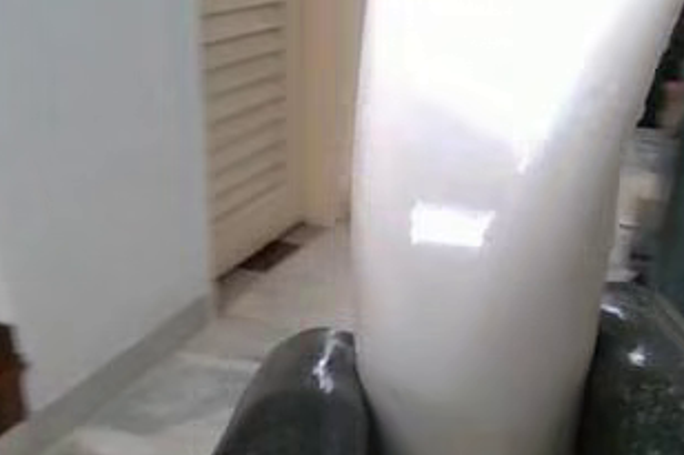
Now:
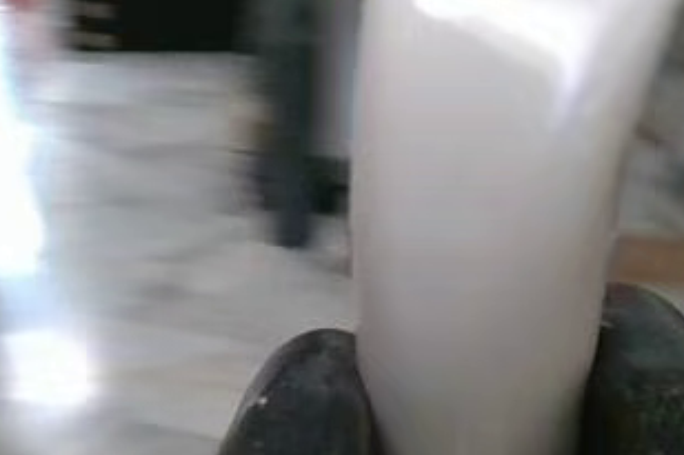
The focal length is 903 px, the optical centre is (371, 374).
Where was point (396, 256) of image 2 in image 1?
moved
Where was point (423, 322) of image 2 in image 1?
moved
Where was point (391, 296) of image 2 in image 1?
moved
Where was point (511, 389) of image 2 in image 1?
moved
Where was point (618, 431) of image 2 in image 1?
on the gripper
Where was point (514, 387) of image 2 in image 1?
moved
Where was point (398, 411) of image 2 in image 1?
moved
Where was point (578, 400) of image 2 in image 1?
on the gripper
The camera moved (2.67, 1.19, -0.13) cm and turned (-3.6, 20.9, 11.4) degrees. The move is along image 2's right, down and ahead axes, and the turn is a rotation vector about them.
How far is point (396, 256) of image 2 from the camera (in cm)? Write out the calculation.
In image 1: it moved, so can't triangulate
Depth ≈ 7.1 cm
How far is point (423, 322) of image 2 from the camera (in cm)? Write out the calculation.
In image 1: it moved, so can't triangulate
Depth ≈ 7.1 cm
